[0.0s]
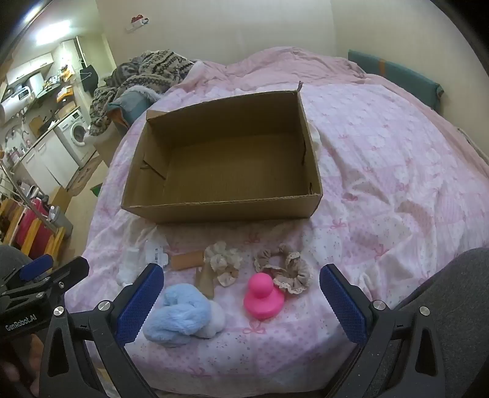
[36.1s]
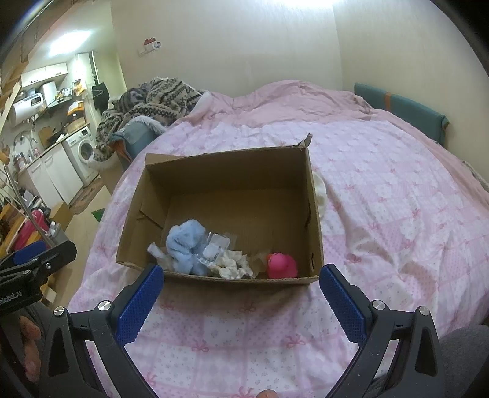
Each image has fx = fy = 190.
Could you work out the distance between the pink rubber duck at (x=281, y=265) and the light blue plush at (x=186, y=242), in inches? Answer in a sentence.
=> distance from the pink rubber duck at (x=281, y=265) to the light blue plush at (x=186, y=242) is roughly 5.5 inches
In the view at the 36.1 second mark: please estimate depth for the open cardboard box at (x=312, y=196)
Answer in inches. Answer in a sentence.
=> Seen from the camera, the open cardboard box at (x=312, y=196) lies at a depth of 8.9 inches.
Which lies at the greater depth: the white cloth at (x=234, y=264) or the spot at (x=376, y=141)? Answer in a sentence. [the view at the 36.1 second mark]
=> Between the white cloth at (x=234, y=264) and the spot at (x=376, y=141), the greater distance from the camera belongs to the spot at (x=376, y=141).
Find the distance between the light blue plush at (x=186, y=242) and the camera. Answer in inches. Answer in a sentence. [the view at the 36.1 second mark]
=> The distance from the camera to the light blue plush at (x=186, y=242) comes out to 10.3 inches.
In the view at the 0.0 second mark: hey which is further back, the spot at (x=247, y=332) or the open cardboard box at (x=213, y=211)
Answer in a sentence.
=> Depth comparison of the spot at (x=247, y=332) and the open cardboard box at (x=213, y=211): the farther is the open cardboard box at (x=213, y=211).
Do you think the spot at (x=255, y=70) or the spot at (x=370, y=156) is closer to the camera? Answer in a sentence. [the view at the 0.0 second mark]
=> Between the spot at (x=370, y=156) and the spot at (x=255, y=70), the nearer to the camera turns out to be the spot at (x=370, y=156).
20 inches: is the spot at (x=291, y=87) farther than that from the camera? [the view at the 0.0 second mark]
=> Yes
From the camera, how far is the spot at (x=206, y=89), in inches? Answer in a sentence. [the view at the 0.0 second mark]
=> From the lens, the spot at (x=206, y=89) is about 34.1 inches away.
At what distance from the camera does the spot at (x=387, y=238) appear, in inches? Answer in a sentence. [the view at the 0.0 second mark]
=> From where the picture was taken, the spot at (x=387, y=238) is about 8.0 inches away.
